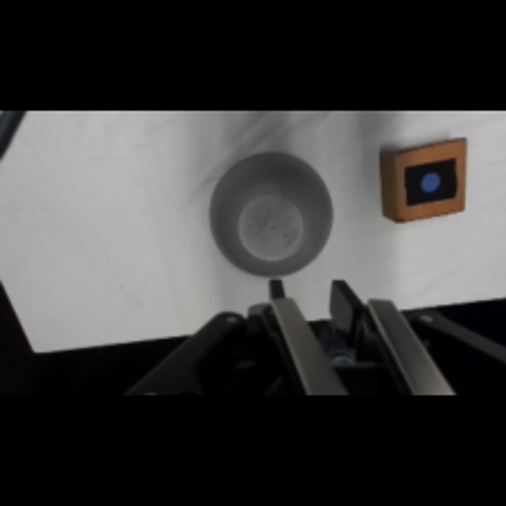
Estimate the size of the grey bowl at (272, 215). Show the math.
True size ≈ 16.4 cm
Opposite edges: (229, 172), (315, 259)
Size in the image = √((315 − 229)² + (259 − 172)²) = 122 px
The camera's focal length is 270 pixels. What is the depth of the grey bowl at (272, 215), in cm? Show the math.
Depth = focal length × true size / size in the image = 270 × 16.4 / 122 = 36.3 cm
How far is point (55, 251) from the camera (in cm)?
41.5
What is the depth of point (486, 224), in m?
0.39
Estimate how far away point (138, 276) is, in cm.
42.7
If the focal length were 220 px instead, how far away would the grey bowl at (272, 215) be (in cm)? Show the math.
Depth = focal length × true size / size in the image = 220 × 16.4 / 122 = 29.6 cm
